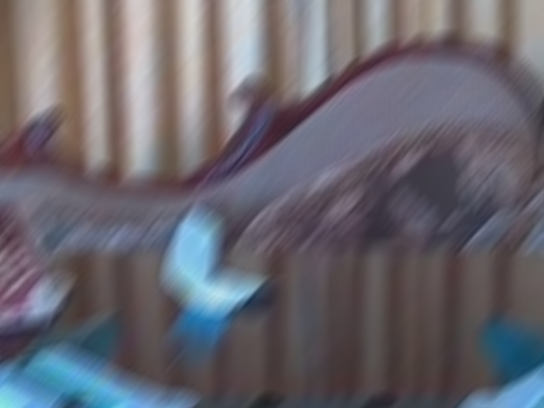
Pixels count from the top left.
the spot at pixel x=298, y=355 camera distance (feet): 2.0
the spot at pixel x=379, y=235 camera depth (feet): 6.0
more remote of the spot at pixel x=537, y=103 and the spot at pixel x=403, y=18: spot at pixel x=403, y=18
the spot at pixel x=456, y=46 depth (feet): 6.7
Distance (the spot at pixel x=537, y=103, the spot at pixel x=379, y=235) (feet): 2.1
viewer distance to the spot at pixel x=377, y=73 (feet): 6.8
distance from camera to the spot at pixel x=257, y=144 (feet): 6.9
